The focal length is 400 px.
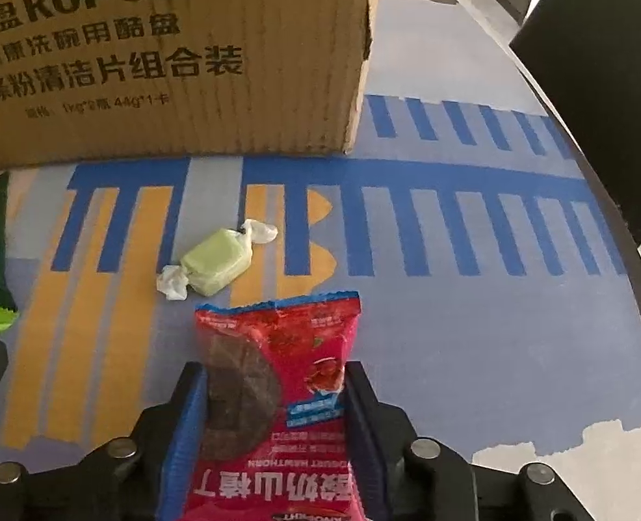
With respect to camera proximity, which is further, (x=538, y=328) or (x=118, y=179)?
(x=118, y=179)

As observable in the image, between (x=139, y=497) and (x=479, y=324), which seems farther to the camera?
(x=479, y=324)

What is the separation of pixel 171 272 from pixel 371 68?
7.03 inches

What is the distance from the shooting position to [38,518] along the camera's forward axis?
5.2 centimetres

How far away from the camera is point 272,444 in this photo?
0.098 meters

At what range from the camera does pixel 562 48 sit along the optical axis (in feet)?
1.619

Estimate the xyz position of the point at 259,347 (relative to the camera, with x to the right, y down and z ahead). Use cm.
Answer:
(-1.7, 2.5, 11.3)

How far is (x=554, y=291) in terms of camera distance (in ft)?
0.505

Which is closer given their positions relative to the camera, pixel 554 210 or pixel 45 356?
pixel 45 356

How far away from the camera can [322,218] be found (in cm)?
16.3

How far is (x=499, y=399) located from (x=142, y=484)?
0.389ft

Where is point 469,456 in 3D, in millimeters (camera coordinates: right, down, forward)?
(52, 65, 117)

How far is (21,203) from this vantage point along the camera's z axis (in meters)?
0.155

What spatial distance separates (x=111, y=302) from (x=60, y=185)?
0.252 ft

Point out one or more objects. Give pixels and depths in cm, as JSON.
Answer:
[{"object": "cardboard box", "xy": [136, 11], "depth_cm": 10.6}, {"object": "red snack packet", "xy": [285, 337], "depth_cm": 11.5}]

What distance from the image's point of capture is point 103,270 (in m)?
0.141

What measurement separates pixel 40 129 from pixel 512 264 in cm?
22.0

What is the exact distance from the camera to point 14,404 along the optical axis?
108mm
